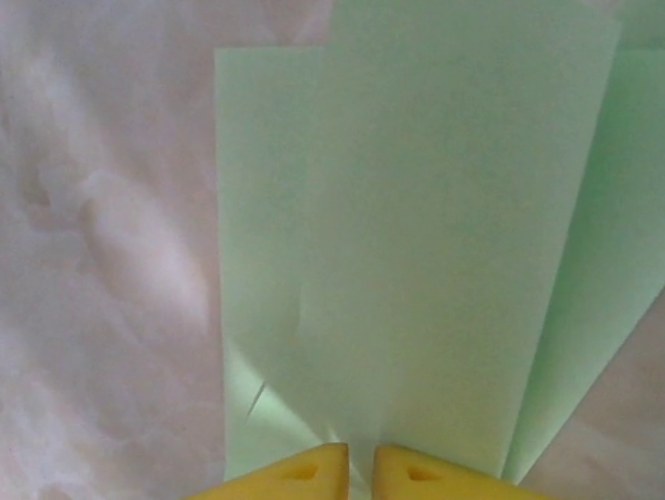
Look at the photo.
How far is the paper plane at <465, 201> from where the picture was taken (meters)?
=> Roughly 0.072 meters
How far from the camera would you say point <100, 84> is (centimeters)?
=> Roughly 11.3 centimeters
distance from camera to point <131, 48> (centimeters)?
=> Roughly 10.5 centimeters
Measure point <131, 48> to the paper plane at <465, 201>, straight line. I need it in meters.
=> Roughly 0.071 meters
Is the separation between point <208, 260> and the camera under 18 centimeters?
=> Yes
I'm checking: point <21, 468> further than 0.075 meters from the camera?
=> Yes
